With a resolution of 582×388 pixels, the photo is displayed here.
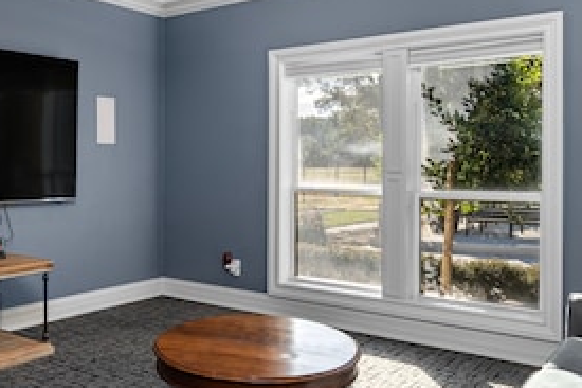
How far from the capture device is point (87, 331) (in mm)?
4437

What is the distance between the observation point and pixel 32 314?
4.55 metres

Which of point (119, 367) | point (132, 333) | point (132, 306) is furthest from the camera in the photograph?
point (132, 306)

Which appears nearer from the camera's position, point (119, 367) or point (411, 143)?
point (119, 367)

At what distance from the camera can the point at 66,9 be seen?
15.7ft

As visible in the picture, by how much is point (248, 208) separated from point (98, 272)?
1.36m

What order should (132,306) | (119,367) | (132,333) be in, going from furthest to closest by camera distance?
(132,306), (132,333), (119,367)

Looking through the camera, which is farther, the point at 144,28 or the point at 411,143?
the point at 144,28

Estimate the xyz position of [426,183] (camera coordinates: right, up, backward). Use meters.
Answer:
(0.92, 0.08, -4.54)

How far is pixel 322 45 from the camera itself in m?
4.80

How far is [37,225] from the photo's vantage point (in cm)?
457

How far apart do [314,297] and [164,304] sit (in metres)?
1.33

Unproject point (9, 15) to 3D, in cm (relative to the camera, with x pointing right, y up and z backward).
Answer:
(-208, 131, -436)

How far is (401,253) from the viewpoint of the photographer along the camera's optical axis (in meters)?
4.56

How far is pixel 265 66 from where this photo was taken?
508 cm

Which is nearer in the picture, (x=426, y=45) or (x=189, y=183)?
(x=426, y=45)

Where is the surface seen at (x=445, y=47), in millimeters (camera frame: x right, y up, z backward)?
(1012, 987, -4332)

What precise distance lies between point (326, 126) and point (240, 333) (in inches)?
94.4

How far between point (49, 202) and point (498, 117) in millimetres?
3276

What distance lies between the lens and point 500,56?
4196 mm

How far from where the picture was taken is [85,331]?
4435 millimetres

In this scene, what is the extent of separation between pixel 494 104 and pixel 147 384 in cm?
283

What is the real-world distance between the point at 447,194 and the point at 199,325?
2.11m
